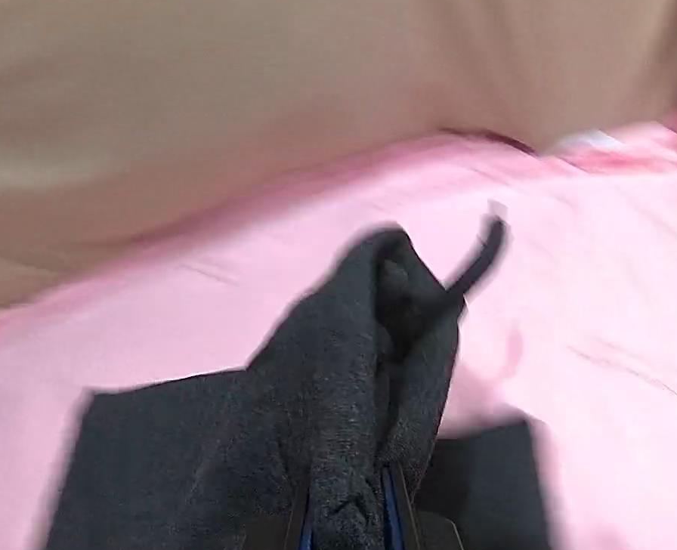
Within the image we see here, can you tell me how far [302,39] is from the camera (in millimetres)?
422

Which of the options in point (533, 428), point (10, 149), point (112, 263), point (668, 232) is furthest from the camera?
point (112, 263)

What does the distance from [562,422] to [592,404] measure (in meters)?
0.02

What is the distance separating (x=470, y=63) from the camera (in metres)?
0.45

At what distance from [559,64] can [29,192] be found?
0.64 metres

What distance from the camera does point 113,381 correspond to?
1.407 ft

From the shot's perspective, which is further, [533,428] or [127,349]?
[127,349]

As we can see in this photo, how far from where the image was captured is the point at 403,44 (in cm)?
43.6

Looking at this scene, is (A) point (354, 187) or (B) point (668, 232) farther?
(A) point (354, 187)

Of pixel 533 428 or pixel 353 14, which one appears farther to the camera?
pixel 353 14

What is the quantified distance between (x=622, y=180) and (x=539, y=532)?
15.07 inches

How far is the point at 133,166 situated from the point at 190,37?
0.568ft

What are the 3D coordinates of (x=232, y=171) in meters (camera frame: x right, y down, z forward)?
(-0.125, -0.125, 0.536)

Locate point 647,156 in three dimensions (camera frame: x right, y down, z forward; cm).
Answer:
(33.0, -14.5, 41.5)

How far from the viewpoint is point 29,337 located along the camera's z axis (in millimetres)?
610

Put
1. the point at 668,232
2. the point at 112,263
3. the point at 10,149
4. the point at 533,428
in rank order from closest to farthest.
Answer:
the point at 533,428 → the point at 668,232 → the point at 10,149 → the point at 112,263

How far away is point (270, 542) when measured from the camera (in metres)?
0.08

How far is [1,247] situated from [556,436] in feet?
2.39

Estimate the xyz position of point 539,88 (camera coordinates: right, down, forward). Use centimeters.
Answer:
(21.2, -21.2, 44.4)

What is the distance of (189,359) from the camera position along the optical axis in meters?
0.41

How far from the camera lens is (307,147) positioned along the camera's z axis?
52.6 cm

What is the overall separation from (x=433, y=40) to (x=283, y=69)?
0.15 metres

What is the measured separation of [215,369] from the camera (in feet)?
1.26
